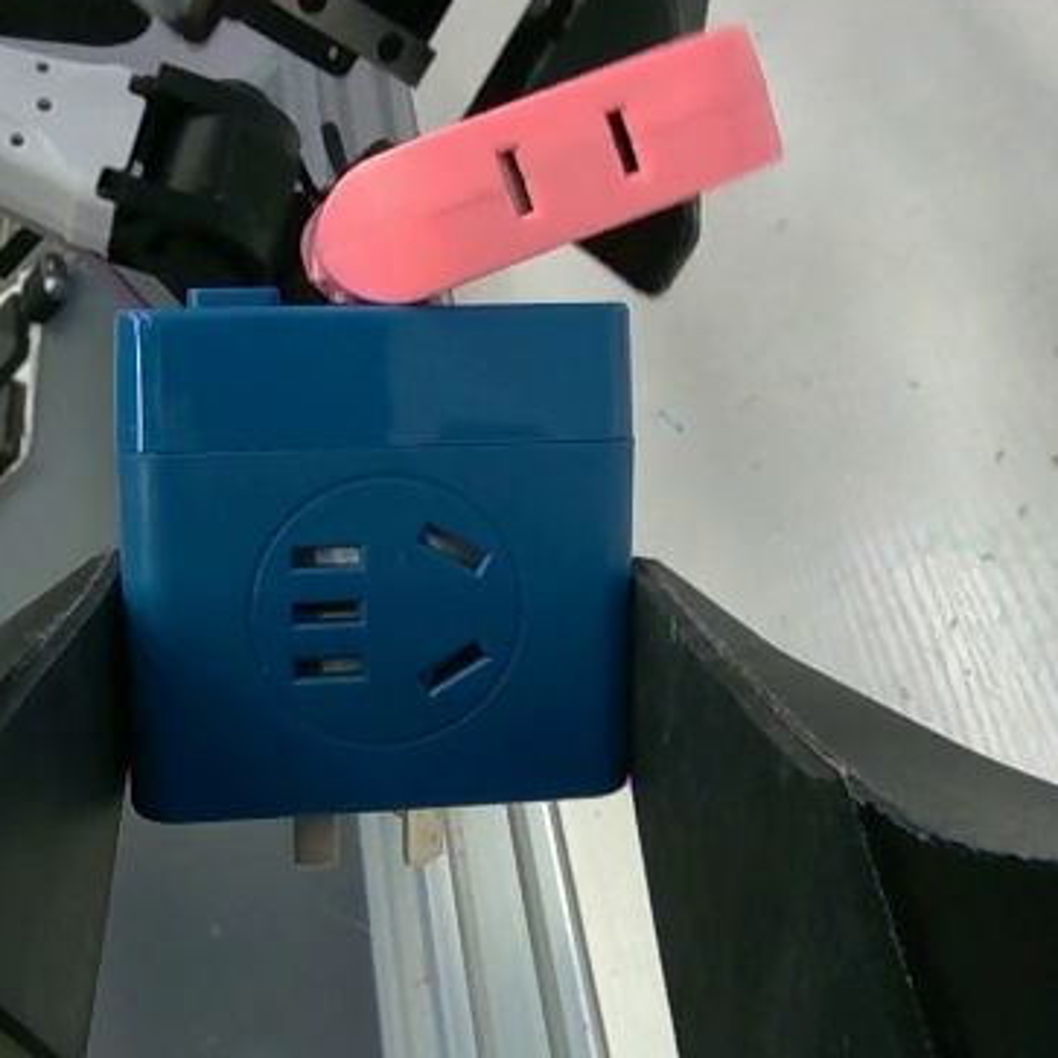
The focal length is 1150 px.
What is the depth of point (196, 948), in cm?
49.3
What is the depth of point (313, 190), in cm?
52.9
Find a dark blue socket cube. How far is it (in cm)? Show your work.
Position in the image: (380, 494)
Edges: (123, 559), (626, 542)
Size in the image = sqrt((626 - 123)**2 + (559 - 542)**2) = 503 px
True size ~ 5.6 cm
Depth = focal length * true size / size in the image = 1150 * 5.6 / 503 = 12.8 cm
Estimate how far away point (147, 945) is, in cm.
51.8
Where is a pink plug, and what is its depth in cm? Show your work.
Position in the image: (619, 144)
Edges: (307, 262), (765, 87)
Size in the image = sqrt((765 - 307)**2 + (262 - 87)**2) = 490 px
True size ~ 5.4 cm
Depth = focal length * true size / size in the image = 1150 * 5.4 / 490 = 12.7 cm
